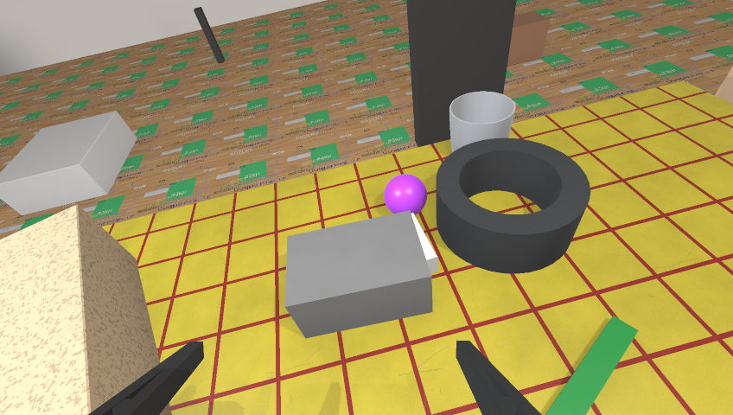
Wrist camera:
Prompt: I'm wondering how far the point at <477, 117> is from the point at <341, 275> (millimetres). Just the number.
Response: 249

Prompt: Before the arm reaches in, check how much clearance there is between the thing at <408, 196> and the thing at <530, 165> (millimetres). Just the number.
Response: 9

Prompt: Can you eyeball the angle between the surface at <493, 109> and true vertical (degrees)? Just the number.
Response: 3

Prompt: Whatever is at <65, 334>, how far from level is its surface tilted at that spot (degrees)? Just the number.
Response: 0

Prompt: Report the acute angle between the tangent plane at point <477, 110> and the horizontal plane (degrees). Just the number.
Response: 87

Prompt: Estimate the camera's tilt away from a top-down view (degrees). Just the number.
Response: 45

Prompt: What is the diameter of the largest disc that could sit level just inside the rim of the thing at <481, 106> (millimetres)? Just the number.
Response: 59

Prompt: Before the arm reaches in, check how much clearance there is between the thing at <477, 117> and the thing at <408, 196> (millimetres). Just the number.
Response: 65

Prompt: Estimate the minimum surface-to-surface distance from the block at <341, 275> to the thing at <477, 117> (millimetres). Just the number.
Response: 118

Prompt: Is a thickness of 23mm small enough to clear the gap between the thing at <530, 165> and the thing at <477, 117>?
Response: No.

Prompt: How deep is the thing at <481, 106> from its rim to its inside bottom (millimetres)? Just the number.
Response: 51

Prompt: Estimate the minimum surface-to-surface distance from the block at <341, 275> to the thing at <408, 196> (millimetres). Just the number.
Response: 26

